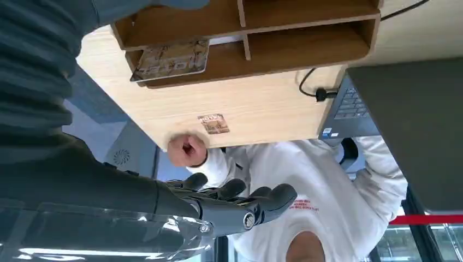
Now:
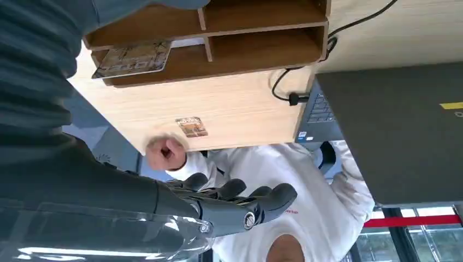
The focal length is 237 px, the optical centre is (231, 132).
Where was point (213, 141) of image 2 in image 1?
[234, 138]
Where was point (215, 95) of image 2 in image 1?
[240, 91]
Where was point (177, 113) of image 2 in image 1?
[202, 111]
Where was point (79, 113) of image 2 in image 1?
[98, 109]
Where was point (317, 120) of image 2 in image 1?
[344, 116]
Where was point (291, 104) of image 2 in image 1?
[317, 100]
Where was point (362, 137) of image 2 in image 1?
[402, 137]
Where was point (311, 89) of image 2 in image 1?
[340, 84]
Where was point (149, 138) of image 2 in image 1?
[171, 135]
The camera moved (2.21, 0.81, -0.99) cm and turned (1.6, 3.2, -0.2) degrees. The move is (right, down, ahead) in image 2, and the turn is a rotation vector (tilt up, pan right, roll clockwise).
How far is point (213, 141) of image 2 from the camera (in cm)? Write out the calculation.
Match in image 1: (234, 138)
Lens distortion: small
Without the rotation = (234, 138) rotated by (-1.6, -3.2, 0.2) degrees = (221, 145)
Disparity in x = 221 - 213 = 8 px, too small to triangulate
Estimated depth ~ 62.4 cm
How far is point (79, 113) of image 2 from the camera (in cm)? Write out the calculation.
Match in image 1: (98, 109)
Lens distortion: small
Without the rotation = (98, 109) rotated by (-1.6, -3.2, 0.2) degrees = (80, 114)
Disparity in x = 80 - 79 = 1 px, too small to triangulate
Estimated depth ~ 168.9 cm
